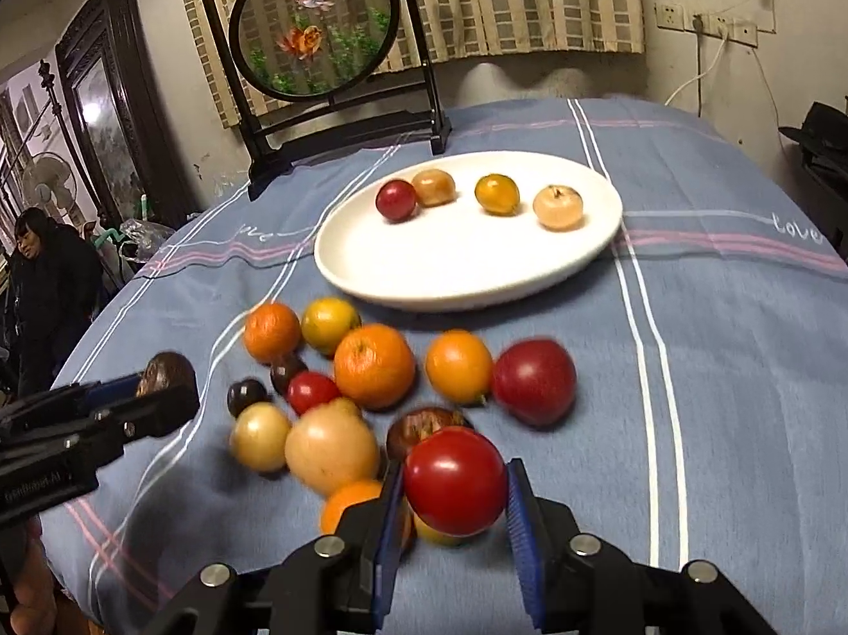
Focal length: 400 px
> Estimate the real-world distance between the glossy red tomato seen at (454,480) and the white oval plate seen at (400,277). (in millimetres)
223 mm
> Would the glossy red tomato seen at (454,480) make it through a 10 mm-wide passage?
nope
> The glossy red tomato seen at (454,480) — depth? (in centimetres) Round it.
10 cm
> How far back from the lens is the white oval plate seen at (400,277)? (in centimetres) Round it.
30 cm
